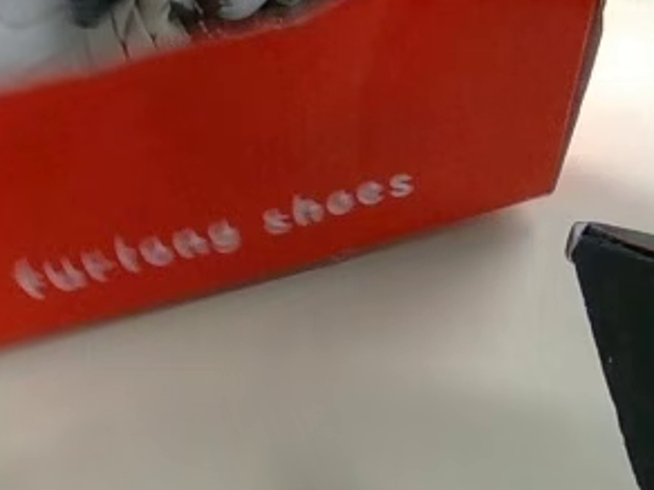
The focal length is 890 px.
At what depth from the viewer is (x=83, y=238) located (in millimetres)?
198

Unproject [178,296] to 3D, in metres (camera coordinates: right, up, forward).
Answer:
(-0.038, -0.013, 0.225)

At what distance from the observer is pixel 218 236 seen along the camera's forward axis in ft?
0.700

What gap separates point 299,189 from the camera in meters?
0.212

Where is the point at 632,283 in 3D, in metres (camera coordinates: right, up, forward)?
(0.031, -0.004, 0.096)

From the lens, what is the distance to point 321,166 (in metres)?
0.209

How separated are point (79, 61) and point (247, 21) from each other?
5.0cm

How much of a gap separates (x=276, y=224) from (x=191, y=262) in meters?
0.023

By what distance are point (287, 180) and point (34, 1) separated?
95 millimetres

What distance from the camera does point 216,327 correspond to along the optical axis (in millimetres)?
232

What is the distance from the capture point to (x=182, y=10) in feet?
0.799

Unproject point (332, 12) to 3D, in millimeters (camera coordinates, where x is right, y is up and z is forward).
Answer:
(1, 47, 180)

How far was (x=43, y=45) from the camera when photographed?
0.245 meters

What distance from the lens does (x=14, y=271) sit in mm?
198

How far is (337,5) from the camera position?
179 mm

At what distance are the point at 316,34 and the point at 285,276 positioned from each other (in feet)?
0.253
